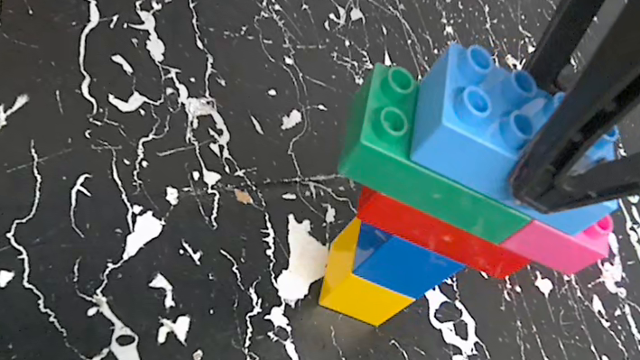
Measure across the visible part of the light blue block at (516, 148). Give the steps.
Physical size ≈ 3.4 cm
Edge pixels: (493, 198), (544, 92)
Size in the image = √((544 − 493)² + (198 − 92)²) = 118 px
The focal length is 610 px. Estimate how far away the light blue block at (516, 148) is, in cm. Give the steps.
Distance = focal length × physical size / size in the image = 610 × 3.4 / 118 = 17.6 cm
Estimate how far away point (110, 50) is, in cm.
28.9
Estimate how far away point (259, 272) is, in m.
0.28
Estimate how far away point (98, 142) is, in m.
0.27
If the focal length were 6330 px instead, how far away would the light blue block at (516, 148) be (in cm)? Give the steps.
Distance = focal length × physical size / size in the image = 6330 × 3.4 / 118 = 182.4 cm
